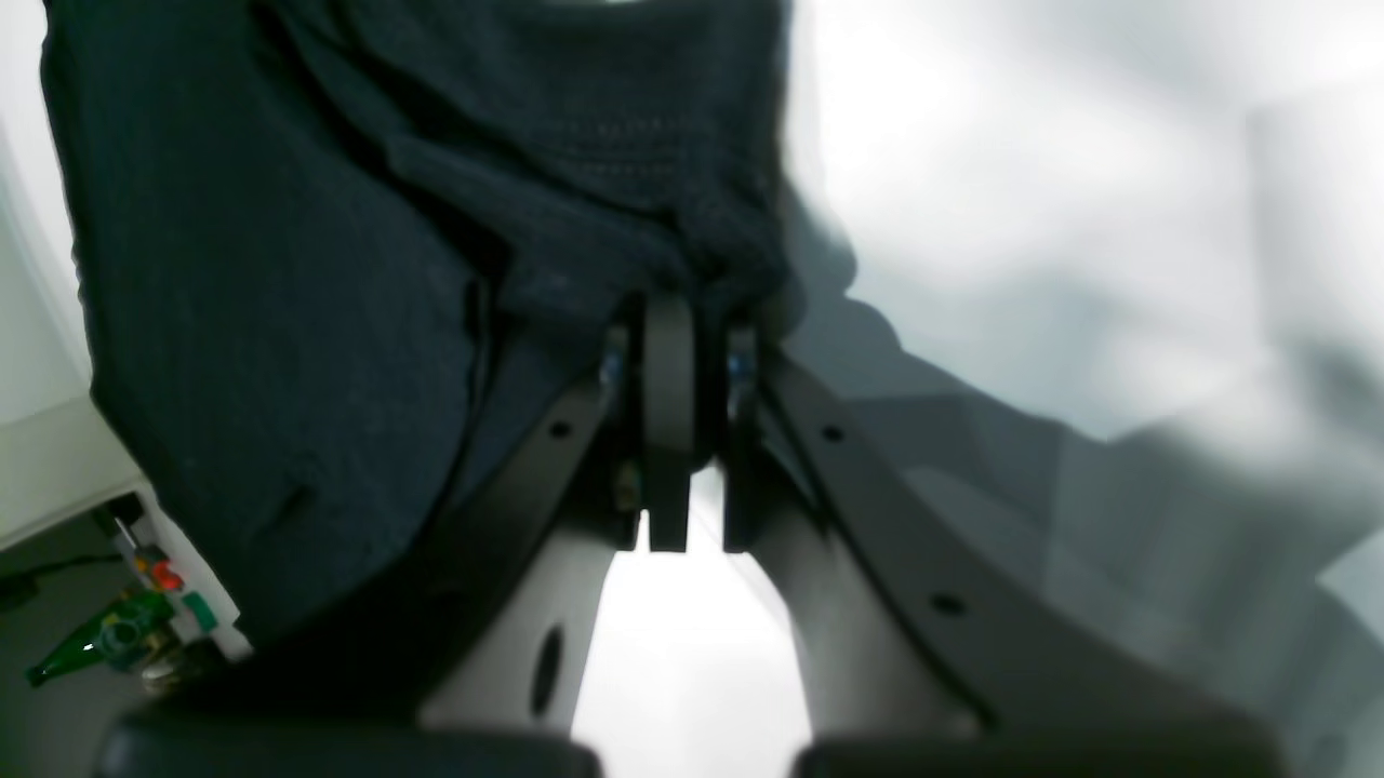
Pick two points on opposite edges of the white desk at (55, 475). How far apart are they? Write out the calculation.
Actual span ≈ 9.7 cm
Edge pixels: (28, 416), (73, 514)
Apparent span = sqrt((73 - 28)^2 + (514 - 416)^2) = 108 px
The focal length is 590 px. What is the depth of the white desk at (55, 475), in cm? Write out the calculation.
Depth = focal length * actual span / apparent span = 590 * 9.7 / 108 = 53.0 cm
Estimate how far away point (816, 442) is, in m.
0.082
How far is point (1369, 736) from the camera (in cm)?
9.6
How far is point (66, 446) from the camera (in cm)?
54.4
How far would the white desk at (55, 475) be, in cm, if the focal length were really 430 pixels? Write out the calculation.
Depth = focal length * actual span / apparent span = 430 * 9.7 / 108 = 38.6 cm
